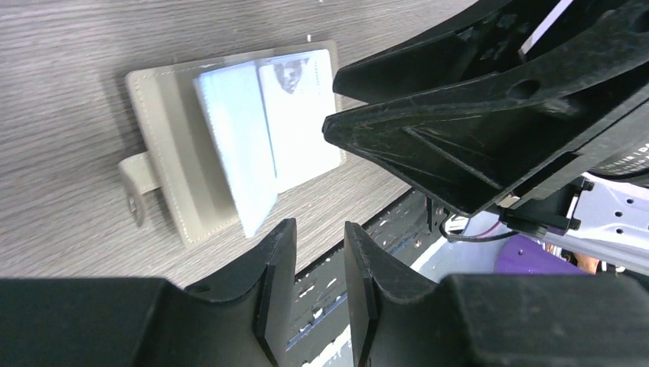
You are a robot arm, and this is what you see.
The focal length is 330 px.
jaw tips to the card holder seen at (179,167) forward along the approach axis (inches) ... 2.1
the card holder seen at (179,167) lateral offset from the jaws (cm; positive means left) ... 8.3
